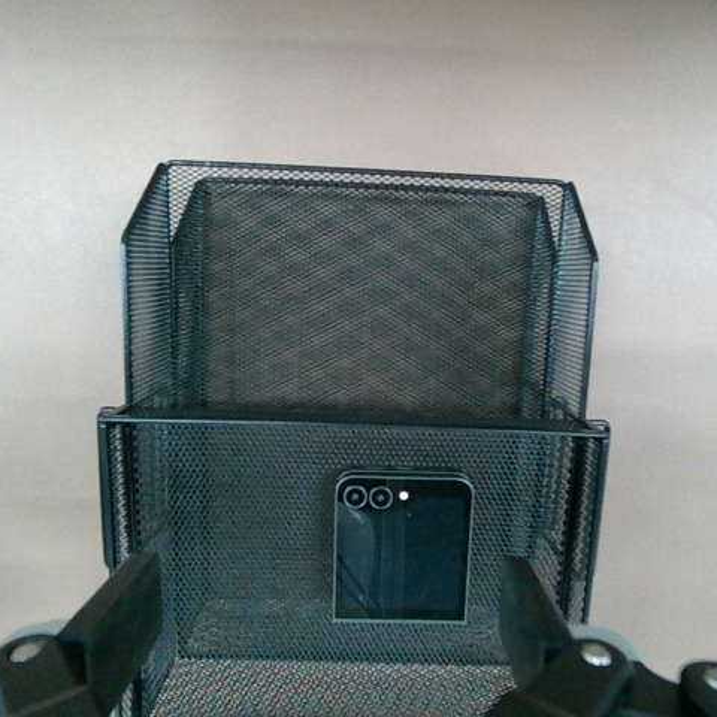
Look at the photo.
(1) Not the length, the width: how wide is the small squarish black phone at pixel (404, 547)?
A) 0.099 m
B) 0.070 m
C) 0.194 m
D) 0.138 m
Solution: B
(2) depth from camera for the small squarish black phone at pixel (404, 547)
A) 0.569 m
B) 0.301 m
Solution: B
